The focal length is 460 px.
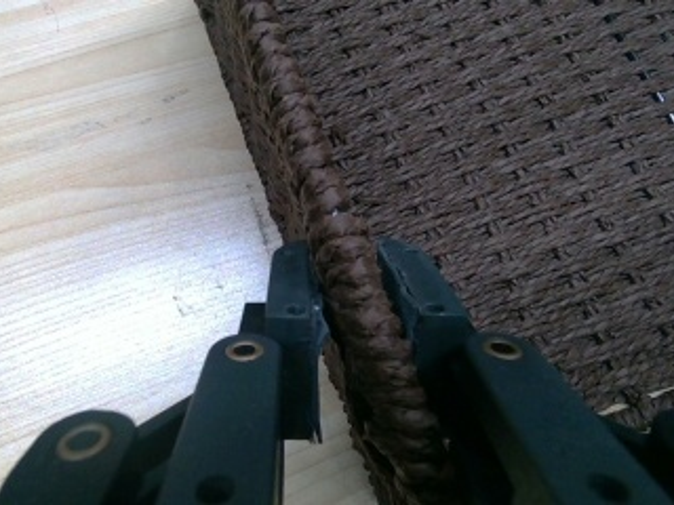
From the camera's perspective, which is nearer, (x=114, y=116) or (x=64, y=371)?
(x=64, y=371)

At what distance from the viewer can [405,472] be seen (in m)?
0.080

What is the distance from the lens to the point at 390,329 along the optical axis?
0.084 m

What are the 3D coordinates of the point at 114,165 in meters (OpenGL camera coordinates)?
(-0.101, 0.040, -0.198)

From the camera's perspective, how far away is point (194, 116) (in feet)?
0.681

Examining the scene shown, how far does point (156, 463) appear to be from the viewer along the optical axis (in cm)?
6.4

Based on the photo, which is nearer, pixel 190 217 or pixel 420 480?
pixel 420 480

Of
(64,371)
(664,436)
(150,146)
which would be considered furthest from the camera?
(150,146)

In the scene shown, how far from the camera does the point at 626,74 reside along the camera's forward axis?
215mm

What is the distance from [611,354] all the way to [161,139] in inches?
8.07

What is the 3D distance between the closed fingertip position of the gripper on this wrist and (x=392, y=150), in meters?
0.096

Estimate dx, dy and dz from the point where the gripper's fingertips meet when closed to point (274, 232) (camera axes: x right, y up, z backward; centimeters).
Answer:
(-2.7, 1.1, -8.6)

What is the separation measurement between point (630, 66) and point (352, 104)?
0.420 ft

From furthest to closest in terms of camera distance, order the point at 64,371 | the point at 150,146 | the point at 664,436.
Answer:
the point at 150,146
the point at 64,371
the point at 664,436

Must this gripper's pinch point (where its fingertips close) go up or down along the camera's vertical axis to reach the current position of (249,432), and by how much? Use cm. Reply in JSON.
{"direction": "down", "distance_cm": 2.0}

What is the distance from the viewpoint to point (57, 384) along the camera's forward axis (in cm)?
17.4

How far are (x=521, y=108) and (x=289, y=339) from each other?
0.173 m

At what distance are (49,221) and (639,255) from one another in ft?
0.805

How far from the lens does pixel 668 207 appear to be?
0.647 ft

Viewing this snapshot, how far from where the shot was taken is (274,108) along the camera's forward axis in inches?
4.28

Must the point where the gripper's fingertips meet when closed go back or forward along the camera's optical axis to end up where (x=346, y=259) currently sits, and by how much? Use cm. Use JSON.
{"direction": "back", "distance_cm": 2.5}

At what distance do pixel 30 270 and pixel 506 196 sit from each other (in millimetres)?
202

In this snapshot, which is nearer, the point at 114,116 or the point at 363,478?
the point at 363,478

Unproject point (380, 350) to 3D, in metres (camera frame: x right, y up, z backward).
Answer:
(0.007, -0.017, -0.082)

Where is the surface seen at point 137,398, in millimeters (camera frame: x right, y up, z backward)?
(-79, -58, -175)

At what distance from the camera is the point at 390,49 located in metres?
0.208

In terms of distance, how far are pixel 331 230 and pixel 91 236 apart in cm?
14.6
